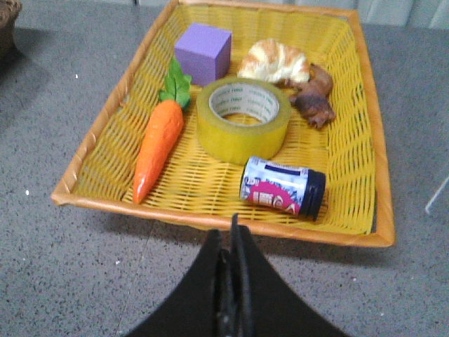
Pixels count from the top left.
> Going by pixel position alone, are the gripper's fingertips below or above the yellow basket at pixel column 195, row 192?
below
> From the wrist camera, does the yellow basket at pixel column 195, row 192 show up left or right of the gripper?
left
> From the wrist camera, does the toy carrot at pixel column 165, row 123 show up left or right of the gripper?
left
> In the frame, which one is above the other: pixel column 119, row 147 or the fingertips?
pixel column 119, row 147
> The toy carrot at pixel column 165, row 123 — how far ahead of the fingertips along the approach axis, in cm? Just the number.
29.0
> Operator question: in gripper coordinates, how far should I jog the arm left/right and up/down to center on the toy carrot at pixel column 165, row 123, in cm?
left 7.0, down 2.9
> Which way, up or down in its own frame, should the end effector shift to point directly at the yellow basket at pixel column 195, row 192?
down
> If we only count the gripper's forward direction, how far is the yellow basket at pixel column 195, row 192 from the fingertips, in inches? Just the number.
9.5
